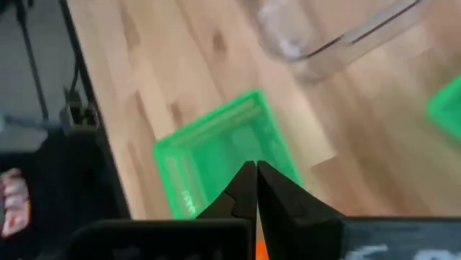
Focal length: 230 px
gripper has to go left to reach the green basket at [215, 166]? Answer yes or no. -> yes
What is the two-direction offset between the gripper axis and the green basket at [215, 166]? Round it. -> Left 1 inch, down 4 inches.
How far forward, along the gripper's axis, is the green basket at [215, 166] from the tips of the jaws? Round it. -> Roughly 7 inches.
